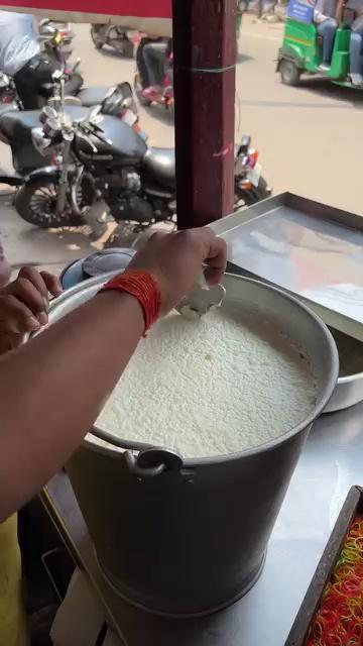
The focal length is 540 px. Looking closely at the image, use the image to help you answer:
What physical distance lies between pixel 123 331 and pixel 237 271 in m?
0.82

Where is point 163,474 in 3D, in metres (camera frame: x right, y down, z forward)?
(-0.02, 0.15, 0.54)

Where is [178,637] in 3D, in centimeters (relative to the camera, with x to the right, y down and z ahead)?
(0, 47, 80)

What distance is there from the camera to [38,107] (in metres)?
4.63

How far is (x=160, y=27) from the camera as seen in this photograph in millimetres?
1346

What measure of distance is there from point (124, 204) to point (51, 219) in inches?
24.1

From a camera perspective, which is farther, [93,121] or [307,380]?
[93,121]

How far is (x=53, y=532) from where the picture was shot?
118cm

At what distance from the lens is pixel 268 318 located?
85 centimetres

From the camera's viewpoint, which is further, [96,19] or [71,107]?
[71,107]

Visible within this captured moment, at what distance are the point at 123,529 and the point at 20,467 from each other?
0.30 meters

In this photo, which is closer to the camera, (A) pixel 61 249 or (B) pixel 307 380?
(B) pixel 307 380

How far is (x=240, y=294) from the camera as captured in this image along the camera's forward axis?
0.88 m

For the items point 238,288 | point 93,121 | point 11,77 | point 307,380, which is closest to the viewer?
point 307,380

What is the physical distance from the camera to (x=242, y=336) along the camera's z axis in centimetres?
83

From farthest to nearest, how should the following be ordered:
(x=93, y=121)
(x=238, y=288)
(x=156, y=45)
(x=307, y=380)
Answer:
(x=156, y=45)
(x=93, y=121)
(x=238, y=288)
(x=307, y=380)

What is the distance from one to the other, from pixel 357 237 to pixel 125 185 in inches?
82.2

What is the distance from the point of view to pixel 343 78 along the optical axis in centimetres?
628

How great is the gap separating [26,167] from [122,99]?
84 centimetres

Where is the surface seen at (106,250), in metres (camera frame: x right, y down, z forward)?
(-0.19, -0.19, 1.41)

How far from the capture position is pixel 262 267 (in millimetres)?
1309

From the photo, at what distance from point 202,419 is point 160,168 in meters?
2.73

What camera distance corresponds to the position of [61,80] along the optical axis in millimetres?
3953
